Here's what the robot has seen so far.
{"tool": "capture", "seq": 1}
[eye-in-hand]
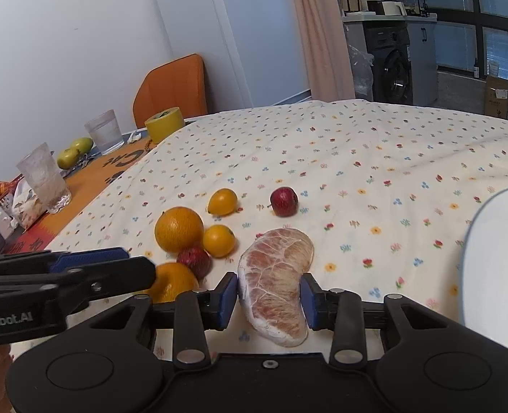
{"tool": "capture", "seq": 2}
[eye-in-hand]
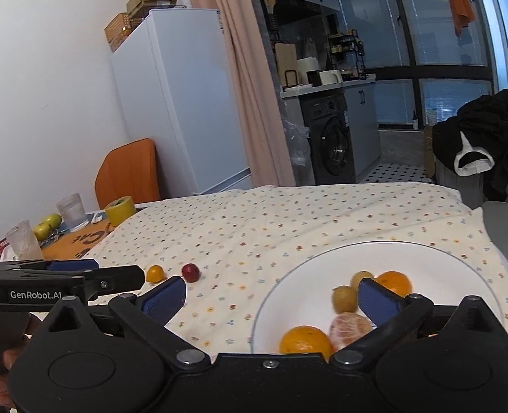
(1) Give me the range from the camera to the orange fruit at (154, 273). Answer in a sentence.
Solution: The depth is 35.8cm.
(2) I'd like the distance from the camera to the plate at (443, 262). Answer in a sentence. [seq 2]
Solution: It's 20.8cm away.
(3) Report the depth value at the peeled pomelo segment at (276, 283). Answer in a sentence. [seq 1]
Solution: It's about 13.3cm away.
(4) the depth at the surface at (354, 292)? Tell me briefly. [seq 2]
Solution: 23.1cm or so.
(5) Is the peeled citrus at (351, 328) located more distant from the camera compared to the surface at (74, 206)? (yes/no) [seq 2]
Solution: no
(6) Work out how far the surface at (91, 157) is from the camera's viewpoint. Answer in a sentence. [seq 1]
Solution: The depth is 66.0cm.
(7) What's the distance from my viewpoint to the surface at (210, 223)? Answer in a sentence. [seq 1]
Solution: I'd estimate 25.1cm.
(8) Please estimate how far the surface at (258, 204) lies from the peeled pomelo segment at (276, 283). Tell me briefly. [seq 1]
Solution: Just about 12.9cm.
